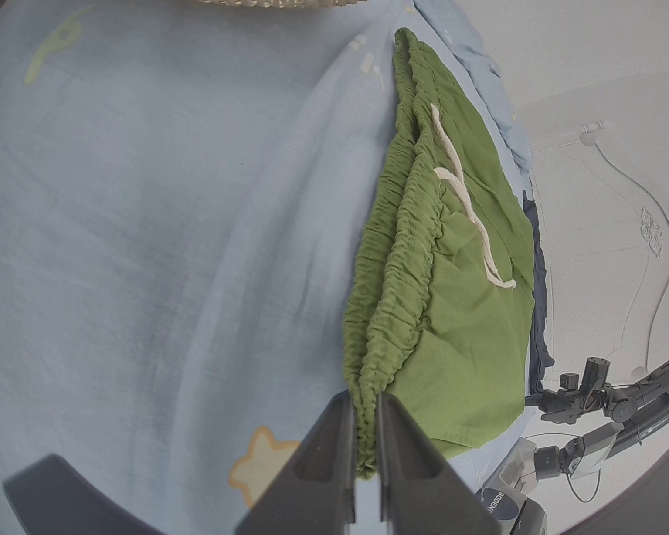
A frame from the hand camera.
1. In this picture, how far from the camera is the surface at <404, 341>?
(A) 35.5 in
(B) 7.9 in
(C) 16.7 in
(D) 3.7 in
D
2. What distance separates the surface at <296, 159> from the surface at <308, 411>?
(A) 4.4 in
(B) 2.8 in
A
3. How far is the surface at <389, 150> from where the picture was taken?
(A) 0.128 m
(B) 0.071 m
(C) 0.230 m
A
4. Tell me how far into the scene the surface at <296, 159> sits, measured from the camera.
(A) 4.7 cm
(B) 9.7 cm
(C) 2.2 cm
B
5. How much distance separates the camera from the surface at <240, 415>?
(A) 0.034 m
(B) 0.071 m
B
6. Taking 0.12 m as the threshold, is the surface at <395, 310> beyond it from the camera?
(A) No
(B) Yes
A
